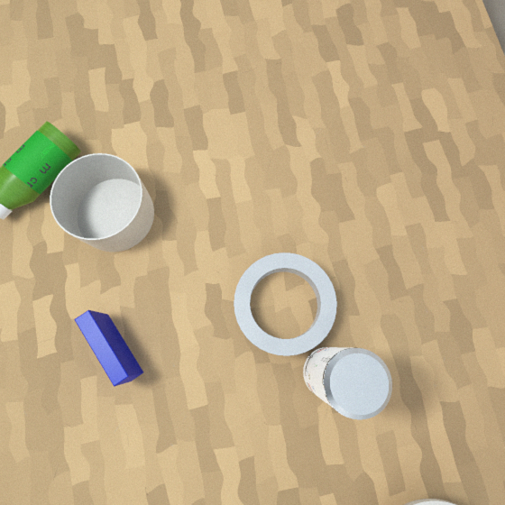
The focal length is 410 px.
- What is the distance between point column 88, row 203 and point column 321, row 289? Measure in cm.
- 28.9 cm
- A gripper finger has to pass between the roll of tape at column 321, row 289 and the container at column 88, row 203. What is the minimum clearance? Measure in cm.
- 12.2 cm
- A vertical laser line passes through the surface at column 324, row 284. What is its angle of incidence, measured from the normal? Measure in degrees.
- 0 degrees
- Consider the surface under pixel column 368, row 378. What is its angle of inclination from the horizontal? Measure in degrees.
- 0 degrees
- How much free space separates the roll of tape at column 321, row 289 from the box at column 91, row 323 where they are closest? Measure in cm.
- 11.4 cm
